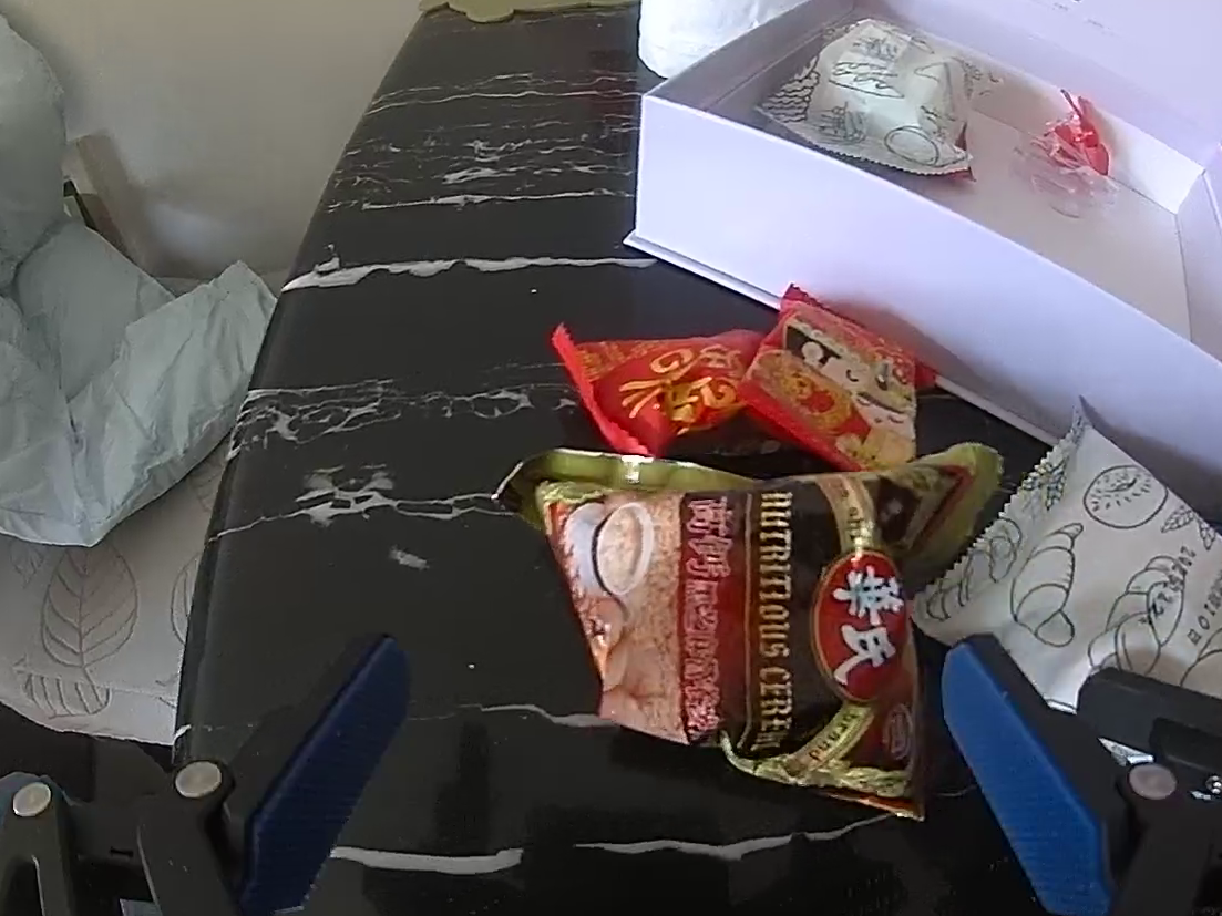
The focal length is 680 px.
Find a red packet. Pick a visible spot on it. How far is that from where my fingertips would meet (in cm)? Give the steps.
Where the fingertips would meet: at (677, 614), depth: about 13.1 cm
Red packet: at (825, 384), depth: about 16.2 cm
Ahead = object depth - fingertip depth = 16.2 - 13.1 = 3.1 cm
Right of the fingertips: about 3.6 cm
Down from the fingertips: about -4.8 cm
Total distance = sqrt(ahead^2 + right^2 + down^2) = sqrt(3.1^2 + 3.6^2 + (-4.8)^2) = 6.8 cm
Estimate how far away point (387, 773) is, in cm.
12.9
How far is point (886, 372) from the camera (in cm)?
17.6
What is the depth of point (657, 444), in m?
0.156
